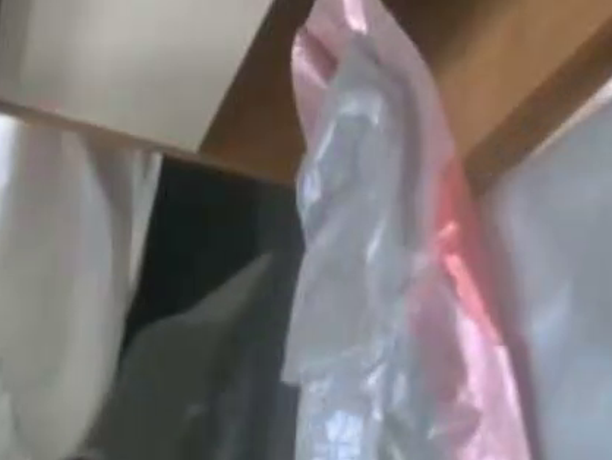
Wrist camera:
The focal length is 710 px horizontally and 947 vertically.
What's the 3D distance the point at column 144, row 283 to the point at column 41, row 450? Approx. 13.7 centimetres.
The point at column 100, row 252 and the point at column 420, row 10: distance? Approx. 34.5 centimetres.
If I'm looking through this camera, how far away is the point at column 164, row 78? Approx. 52.6 centimetres.
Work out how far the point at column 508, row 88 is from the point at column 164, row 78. Approx. 26.9 centimetres.
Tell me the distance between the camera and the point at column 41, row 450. Approx. 56.3 centimetres.
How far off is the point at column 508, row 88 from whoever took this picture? Approx. 57.5 centimetres.
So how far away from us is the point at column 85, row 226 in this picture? Approx. 61.5 centimetres.
